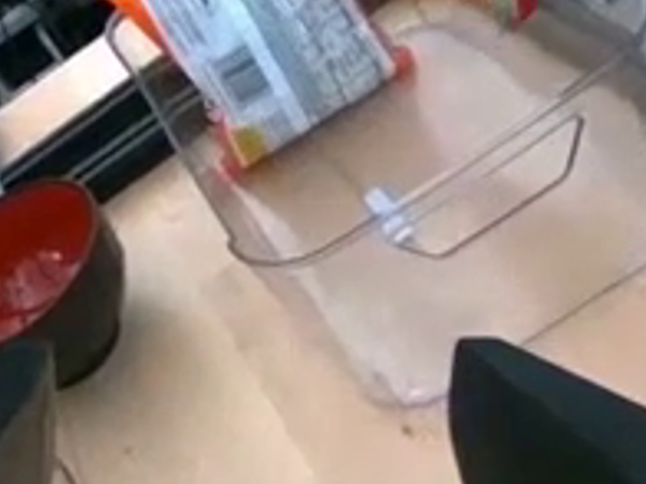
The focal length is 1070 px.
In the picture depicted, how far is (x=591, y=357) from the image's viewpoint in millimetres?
417

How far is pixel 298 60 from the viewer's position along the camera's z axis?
0.527m

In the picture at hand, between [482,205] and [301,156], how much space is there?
20.5 centimetres

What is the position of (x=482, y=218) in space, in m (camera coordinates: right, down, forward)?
(0.052, -0.008, 0.375)

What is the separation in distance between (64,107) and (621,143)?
428 mm

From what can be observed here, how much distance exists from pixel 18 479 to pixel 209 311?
1.432 feet

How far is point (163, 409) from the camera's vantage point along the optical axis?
48.7 centimetres

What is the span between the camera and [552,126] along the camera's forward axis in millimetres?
365

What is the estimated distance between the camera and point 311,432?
17.53 inches

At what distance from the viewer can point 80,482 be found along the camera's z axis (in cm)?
47.9

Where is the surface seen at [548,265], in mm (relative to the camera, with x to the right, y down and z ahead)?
(80, 8, 406)

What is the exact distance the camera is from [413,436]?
425mm

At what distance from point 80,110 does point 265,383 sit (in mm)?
272

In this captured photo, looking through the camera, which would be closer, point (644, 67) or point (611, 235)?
point (644, 67)

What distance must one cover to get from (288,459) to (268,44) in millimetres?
201

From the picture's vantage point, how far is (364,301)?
37.9cm

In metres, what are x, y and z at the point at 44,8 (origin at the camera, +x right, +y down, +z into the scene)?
(-0.575, -0.483, 2.119)

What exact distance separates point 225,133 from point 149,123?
93 millimetres

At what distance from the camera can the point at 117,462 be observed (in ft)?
1.566
